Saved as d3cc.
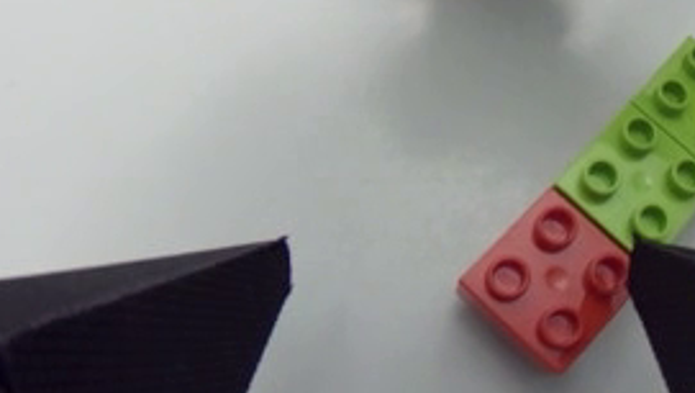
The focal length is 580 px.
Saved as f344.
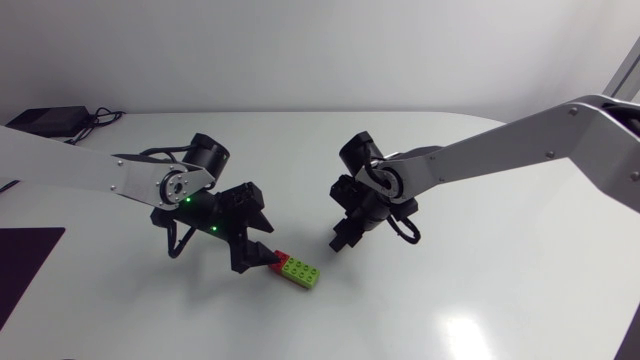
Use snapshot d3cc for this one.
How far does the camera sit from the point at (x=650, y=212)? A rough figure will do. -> 12 cm
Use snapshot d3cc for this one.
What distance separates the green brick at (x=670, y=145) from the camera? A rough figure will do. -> 13 cm
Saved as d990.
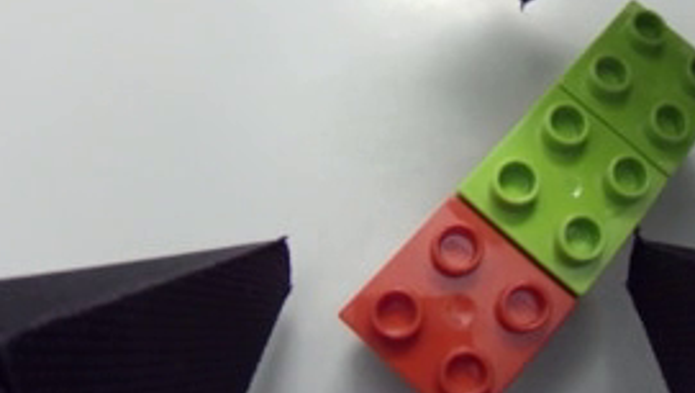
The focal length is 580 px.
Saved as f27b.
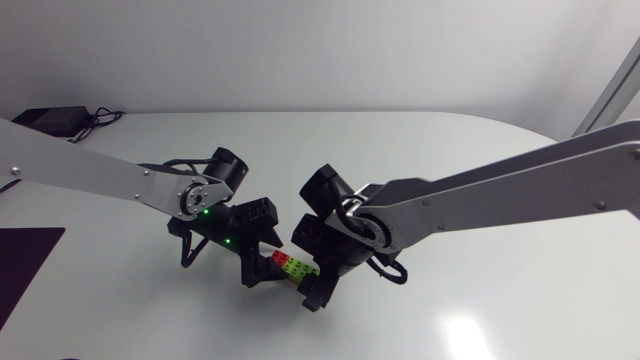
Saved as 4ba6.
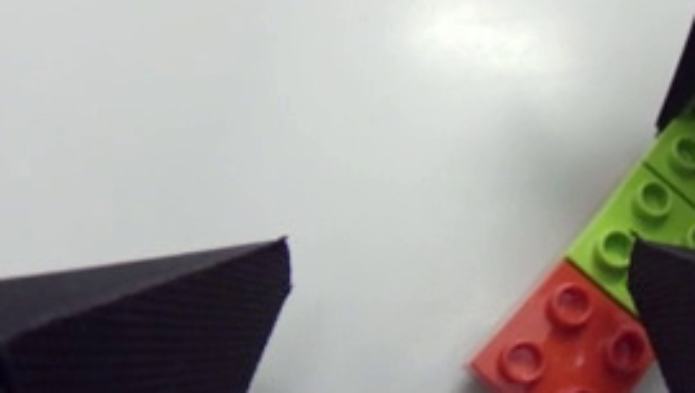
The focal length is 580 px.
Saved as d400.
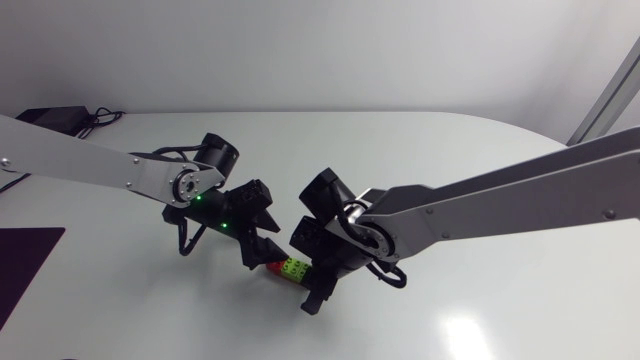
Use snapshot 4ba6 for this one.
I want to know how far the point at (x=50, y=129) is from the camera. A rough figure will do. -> 17 cm
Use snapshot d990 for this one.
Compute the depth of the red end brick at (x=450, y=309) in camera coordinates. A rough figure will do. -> 10 cm
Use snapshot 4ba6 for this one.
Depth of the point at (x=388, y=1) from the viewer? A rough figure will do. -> 18 cm
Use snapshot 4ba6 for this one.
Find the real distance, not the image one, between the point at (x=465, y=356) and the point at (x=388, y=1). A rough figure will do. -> 11 cm
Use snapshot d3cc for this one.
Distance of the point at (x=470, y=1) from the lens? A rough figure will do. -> 18 cm
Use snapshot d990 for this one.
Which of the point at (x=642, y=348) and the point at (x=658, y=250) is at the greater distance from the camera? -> the point at (x=642, y=348)
